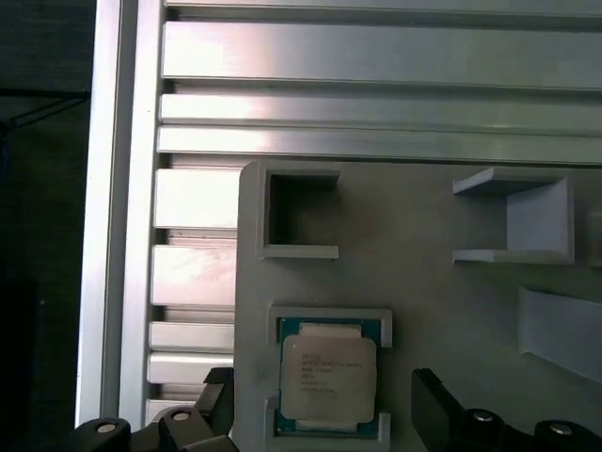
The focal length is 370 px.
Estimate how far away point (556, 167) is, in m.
0.194
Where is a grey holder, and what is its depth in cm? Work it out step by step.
Pixel: (538, 200)
Edge pixels: (513, 261), (514, 169)
Size in the image = √((514 − 513)² + (261 − 169)²) = 92 px
Actual size ≈ 3.7 cm
Distance = focal length × actual size / size in the image = 370 × 3.7 / 92 = 14.9 cm
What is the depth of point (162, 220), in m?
0.195
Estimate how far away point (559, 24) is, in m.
0.198
